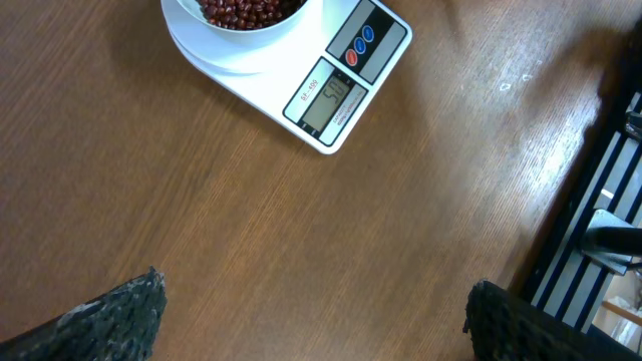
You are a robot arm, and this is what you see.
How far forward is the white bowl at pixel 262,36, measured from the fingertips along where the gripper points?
Roughly 8.0 inches ahead of the tips.
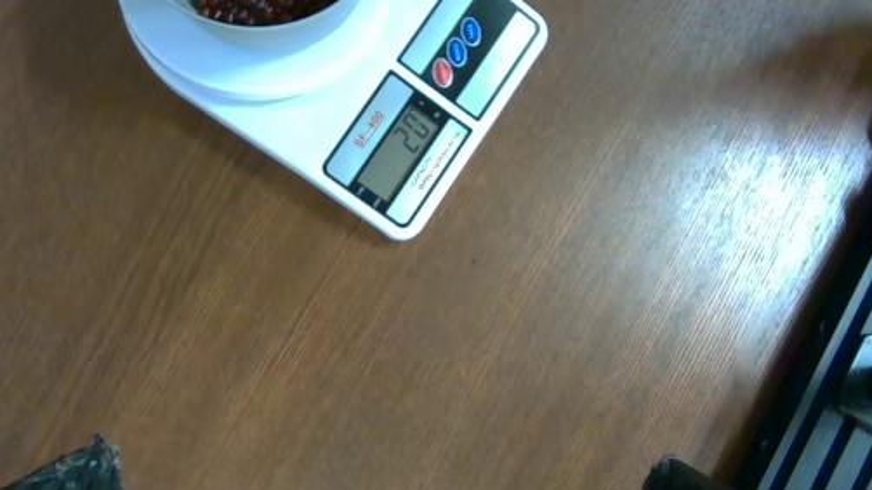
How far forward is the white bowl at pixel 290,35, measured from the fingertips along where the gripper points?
Roughly 8.0 inches ahead of the tips.
